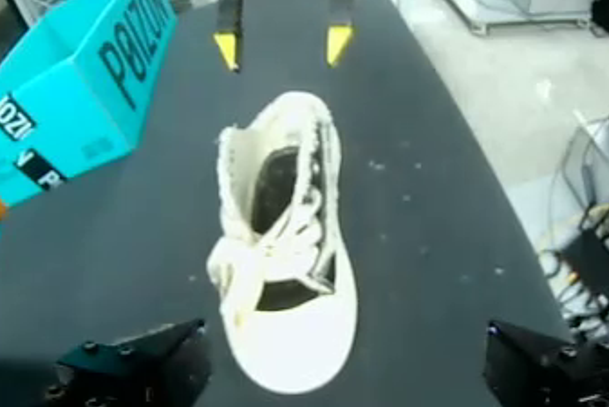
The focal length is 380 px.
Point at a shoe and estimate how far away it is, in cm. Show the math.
Location: (282, 239)
Edge pixels: (210, 252), (343, 237)
Apparent span = √((343 - 210)² + (252 - 237)²) = 134 px
True span ≈ 9.0 cm
Depth = focal length × true span / apparent span = 380 × 9.0 / 134 = 25.5 cm
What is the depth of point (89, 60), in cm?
35.0
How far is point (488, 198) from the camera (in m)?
0.321
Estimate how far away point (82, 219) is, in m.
0.387
